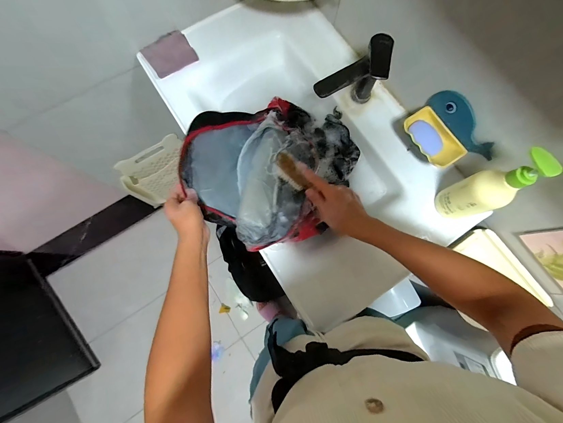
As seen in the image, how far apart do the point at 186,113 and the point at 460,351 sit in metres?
0.955

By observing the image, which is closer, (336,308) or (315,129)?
(336,308)

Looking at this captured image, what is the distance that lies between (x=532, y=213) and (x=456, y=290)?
287 millimetres

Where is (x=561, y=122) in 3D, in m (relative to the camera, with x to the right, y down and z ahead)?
(0.409, -0.130, 0.355)

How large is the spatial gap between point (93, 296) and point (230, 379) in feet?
2.761

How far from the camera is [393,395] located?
218mm

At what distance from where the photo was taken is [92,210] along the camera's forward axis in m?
1.325

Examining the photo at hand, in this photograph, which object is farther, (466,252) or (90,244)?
(90,244)

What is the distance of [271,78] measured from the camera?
0.658 metres

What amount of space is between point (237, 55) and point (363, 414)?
75.8cm

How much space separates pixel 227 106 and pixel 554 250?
76.4cm

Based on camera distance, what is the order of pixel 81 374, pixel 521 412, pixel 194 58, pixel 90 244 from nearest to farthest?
pixel 521 412 → pixel 194 58 → pixel 81 374 → pixel 90 244

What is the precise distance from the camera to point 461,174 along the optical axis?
1.795ft

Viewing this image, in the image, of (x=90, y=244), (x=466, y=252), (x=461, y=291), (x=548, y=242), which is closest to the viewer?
(x=461, y=291)

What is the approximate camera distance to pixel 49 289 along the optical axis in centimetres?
131.6

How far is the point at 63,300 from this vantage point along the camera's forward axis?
4.110 ft

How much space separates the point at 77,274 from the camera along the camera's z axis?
1.270m

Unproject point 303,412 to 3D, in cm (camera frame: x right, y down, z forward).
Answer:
(2.1, 19.1, 23.1)

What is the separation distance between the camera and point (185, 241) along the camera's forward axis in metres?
0.388

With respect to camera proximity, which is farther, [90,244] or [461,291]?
[90,244]

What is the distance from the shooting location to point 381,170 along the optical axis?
23.19 inches

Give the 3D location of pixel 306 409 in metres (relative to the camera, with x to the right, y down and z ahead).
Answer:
(0.025, 0.192, 0.236)

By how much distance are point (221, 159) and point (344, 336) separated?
411 mm
